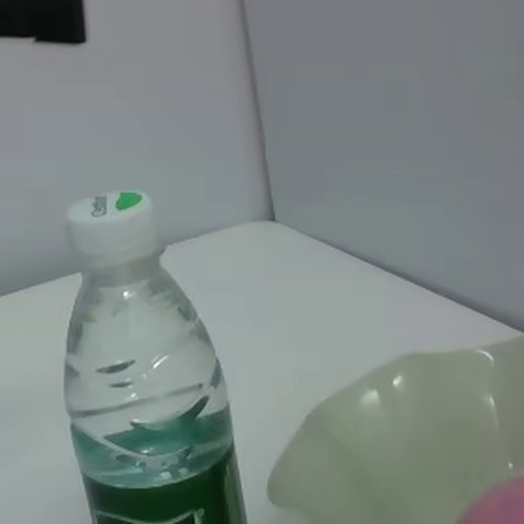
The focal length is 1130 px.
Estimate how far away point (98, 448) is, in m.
0.405
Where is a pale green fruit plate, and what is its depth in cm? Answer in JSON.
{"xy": [390, 461], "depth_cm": 49.1}
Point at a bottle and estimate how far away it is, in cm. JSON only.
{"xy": [143, 386], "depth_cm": 39.4}
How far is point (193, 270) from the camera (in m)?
0.833
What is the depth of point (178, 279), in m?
0.817
